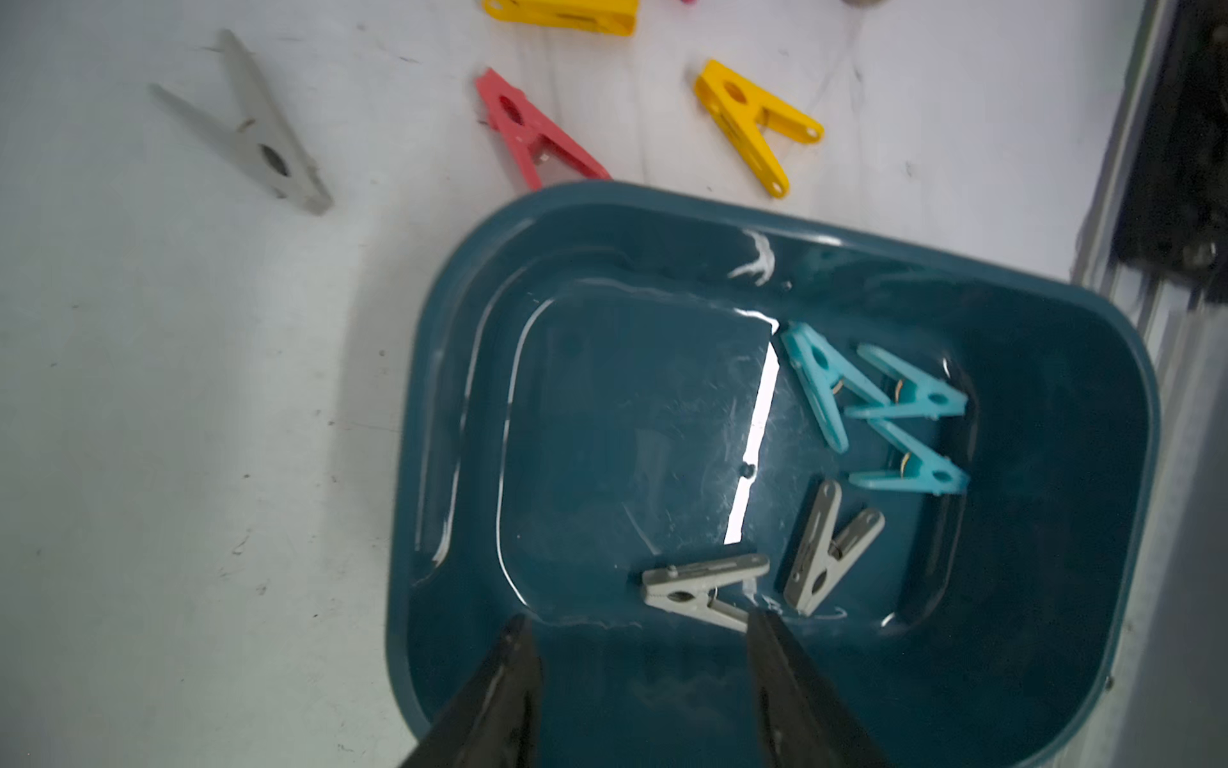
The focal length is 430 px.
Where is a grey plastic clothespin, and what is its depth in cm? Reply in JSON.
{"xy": [262, 148], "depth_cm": 14.8}
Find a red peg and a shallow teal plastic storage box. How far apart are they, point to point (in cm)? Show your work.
Red peg: pixel (531, 134), depth: about 15.2 cm
Shallow teal plastic storage box: pixel (590, 462), depth: about 17.5 cm
Offset in the image plane: about 11.4 cm
Depth offset = 17.5 - 15.2 = 2.3 cm
Straight-line distance = sqrt(offset in the image plane^2 + depth offset^2) = sqrt(11.4^2 + 2.3^2) = 11.6 cm
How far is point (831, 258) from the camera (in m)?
0.131
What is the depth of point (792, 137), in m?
0.180
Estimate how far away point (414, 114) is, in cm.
15.5
